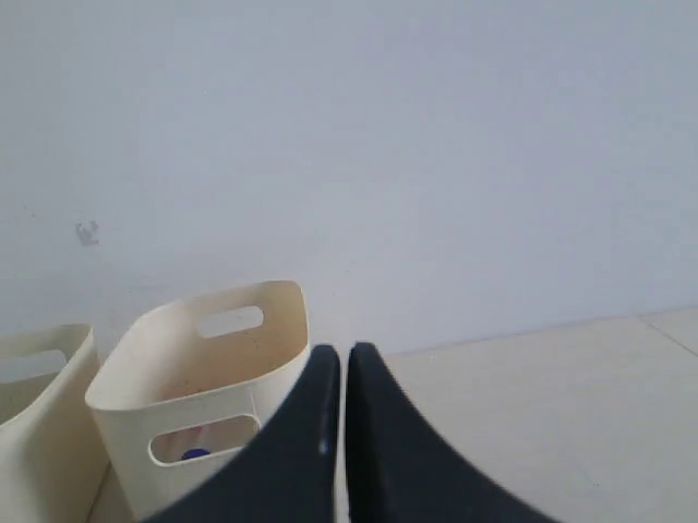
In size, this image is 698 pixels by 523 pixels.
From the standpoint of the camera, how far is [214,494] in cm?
6.4

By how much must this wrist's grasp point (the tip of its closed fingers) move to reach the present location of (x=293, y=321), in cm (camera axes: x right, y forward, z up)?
(-5.9, 48.4, -6.1)

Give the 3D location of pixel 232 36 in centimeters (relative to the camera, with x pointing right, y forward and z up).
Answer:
(-12.6, 59.7, 22.4)

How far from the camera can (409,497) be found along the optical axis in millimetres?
63

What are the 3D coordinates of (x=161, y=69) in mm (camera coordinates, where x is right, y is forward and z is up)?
(-206, 604, 190)

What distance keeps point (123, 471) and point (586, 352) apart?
19.48 inches

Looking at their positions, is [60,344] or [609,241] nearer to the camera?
[60,344]

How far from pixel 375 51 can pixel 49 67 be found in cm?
36.1

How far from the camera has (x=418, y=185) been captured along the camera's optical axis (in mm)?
646

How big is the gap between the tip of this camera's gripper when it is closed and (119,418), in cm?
31.9

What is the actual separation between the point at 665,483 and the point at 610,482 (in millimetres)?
39

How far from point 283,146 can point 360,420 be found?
564 mm

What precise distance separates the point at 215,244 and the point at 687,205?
577 mm

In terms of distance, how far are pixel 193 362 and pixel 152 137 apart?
0.264 m

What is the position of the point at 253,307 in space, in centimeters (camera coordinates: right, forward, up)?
(-11.1, 63.7, -8.1)

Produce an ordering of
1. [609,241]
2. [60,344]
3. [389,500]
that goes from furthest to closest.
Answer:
[609,241] → [60,344] → [389,500]

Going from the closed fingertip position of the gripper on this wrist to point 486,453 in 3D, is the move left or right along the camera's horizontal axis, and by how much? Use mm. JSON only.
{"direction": "right", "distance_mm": 125}

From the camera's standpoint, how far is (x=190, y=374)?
621 millimetres

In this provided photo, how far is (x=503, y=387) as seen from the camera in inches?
22.92

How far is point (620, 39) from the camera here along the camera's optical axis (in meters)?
0.609

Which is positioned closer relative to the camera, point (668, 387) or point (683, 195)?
point (668, 387)

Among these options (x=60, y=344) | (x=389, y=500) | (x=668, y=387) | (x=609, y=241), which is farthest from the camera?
(x=609, y=241)

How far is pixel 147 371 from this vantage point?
0.561 metres

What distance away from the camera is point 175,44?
0.597 metres

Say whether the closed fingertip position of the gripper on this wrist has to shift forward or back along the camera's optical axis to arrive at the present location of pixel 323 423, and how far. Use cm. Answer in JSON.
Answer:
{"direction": "back", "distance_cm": 3.8}

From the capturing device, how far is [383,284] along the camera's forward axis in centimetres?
67.7
